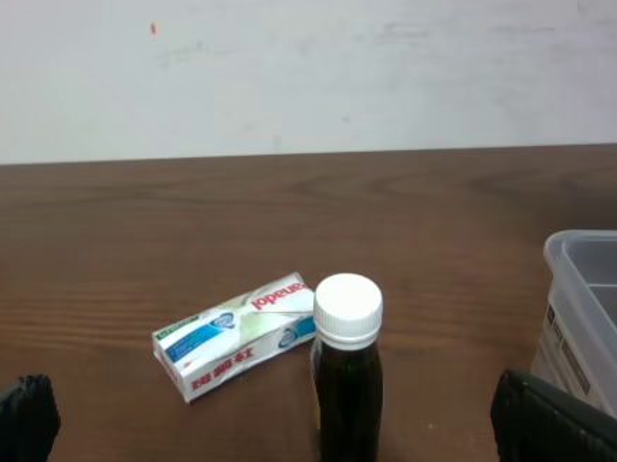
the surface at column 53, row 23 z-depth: 53 cm
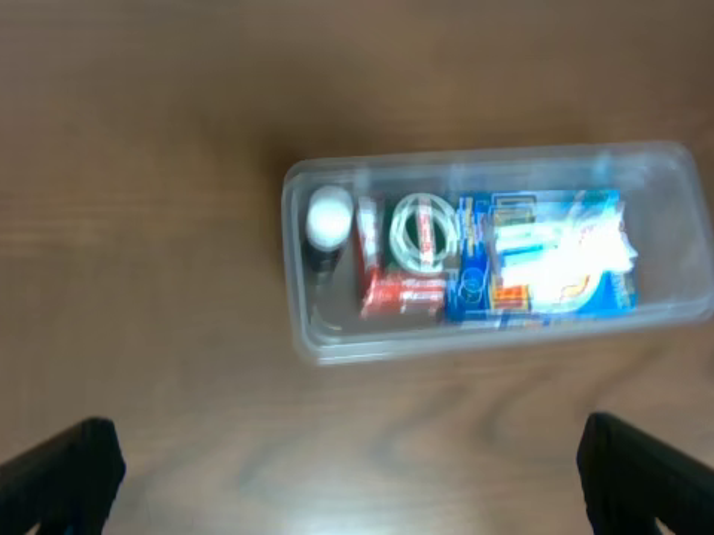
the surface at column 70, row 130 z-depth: 42 cm
